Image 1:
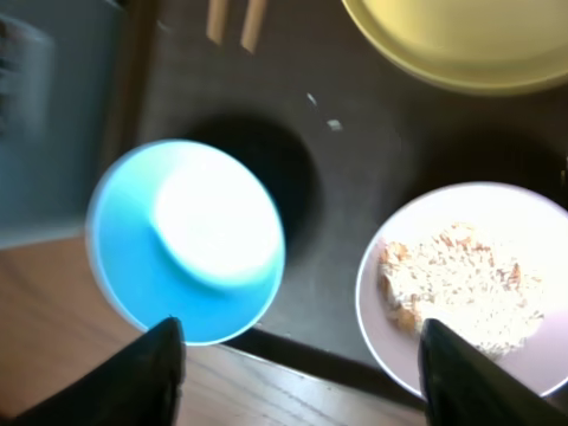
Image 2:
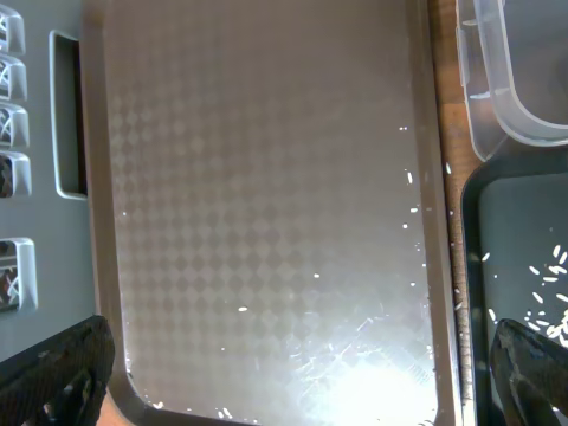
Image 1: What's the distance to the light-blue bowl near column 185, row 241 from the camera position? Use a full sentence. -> The distance from the camera to the light-blue bowl near column 185, row 241 is 0.268 metres.
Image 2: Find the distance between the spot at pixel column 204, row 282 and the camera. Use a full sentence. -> From the look of it, the spot at pixel column 204, row 282 is 0.317 metres from the camera.
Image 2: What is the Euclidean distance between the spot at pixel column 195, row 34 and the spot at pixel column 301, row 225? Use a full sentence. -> A straight line from the spot at pixel column 195, row 34 to the spot at pixel column 301, row 225 would be 0.180 metres long.
